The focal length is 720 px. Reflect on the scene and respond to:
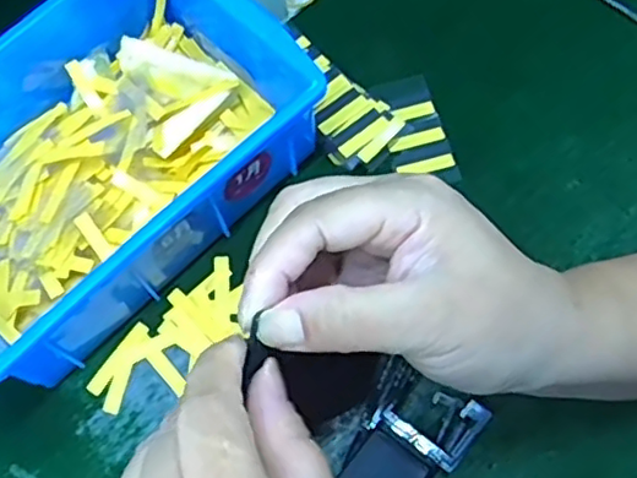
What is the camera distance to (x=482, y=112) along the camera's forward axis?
1.283 ft

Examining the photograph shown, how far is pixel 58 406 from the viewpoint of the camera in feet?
1.12

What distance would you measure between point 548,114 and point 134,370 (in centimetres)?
25.3

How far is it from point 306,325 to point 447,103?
8.21 inches

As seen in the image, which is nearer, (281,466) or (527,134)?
(281,466)

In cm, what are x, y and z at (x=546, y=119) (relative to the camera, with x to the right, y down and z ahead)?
(12.3, -6.4, 39.2)

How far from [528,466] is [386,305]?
146 mm

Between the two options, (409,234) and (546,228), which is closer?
(409,234)

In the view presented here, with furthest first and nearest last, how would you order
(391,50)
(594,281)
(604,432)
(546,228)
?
(391,50) > (546,228) > (604,432) > (594,281)

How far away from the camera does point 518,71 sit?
40.3cm

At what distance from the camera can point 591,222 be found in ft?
1.20

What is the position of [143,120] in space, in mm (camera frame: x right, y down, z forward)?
(-88, -60, 372)

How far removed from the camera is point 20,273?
344mm

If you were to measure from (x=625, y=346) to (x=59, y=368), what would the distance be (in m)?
0.24

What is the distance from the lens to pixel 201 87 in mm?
379

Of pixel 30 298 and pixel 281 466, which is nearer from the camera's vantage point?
pixel 281 466

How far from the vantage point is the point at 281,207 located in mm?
251

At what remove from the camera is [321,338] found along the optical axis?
226 millimetres

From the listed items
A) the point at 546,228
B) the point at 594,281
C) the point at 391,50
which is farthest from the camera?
the point at 391,50

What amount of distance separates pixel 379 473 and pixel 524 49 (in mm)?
246

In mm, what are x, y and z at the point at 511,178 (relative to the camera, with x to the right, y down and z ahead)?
(100, -31, 377)

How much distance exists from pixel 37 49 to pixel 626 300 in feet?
1.03

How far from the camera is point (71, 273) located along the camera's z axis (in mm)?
342
